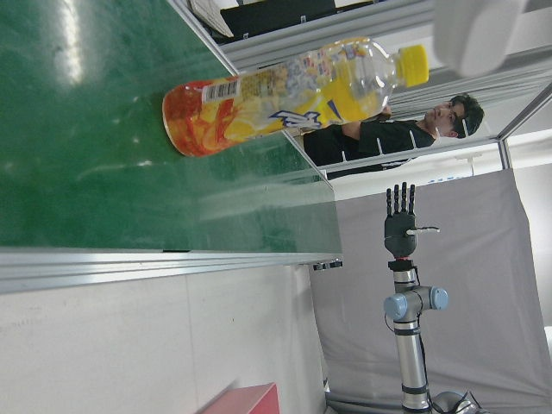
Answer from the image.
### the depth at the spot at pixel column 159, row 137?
0.33 meters.

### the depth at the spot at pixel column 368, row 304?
1.82 meters.

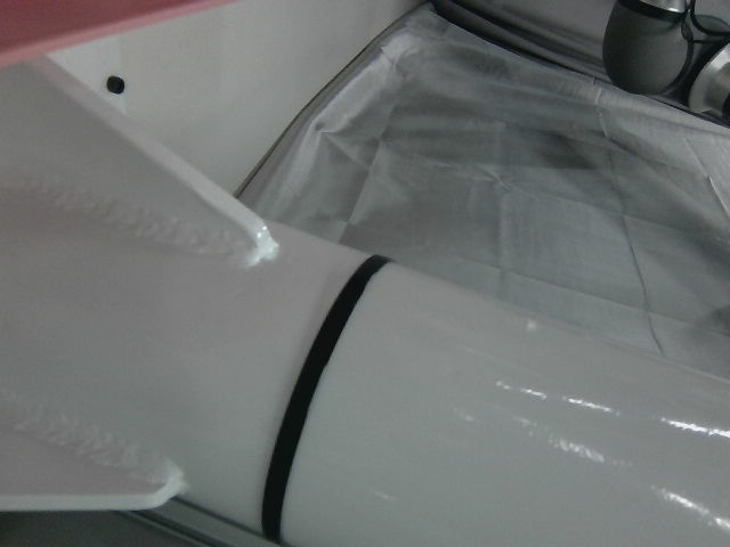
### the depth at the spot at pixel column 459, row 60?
1.05 meters.

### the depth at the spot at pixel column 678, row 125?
1.08 meters.

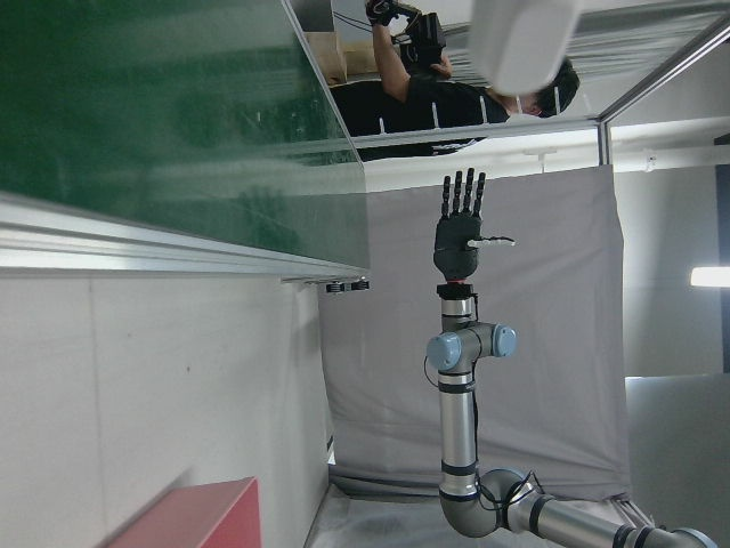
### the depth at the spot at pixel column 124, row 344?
0.57 meters.

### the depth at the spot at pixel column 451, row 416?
1.17 meters.

